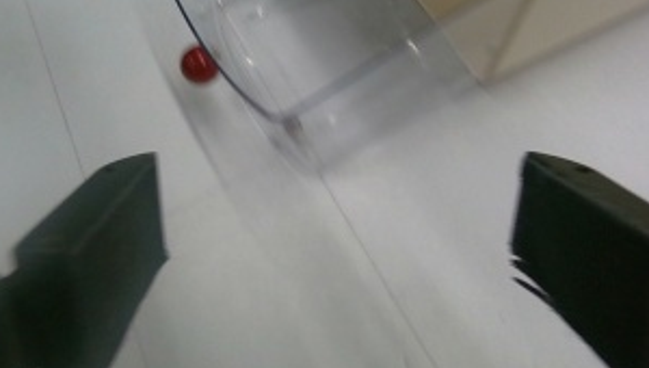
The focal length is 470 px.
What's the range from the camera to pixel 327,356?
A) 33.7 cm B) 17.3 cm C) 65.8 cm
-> B
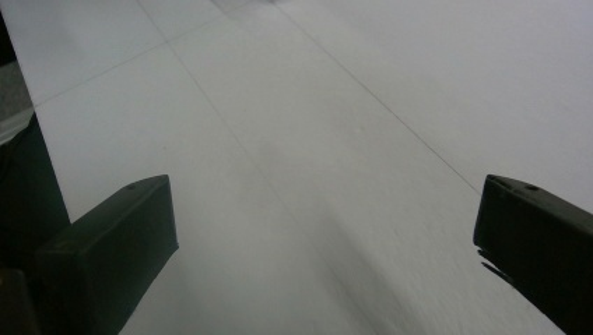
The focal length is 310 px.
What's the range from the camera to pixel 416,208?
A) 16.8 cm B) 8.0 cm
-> A
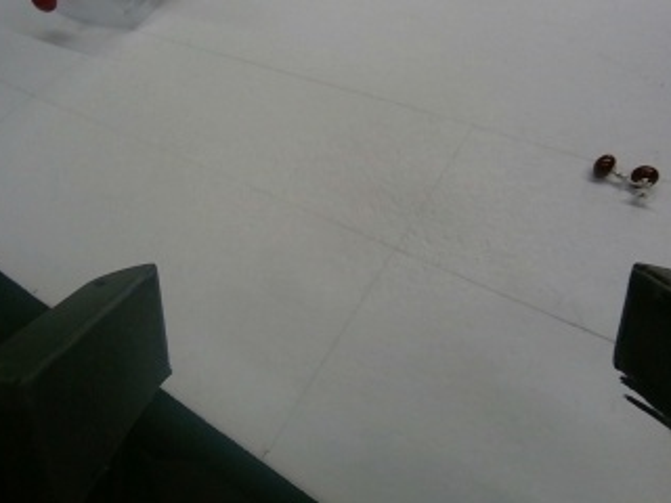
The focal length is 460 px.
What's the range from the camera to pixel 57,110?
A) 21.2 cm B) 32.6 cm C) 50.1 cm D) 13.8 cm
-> B
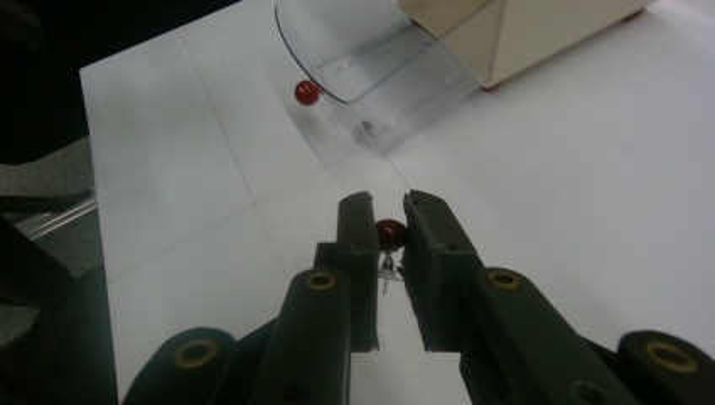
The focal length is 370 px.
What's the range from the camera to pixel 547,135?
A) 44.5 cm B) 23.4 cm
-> B
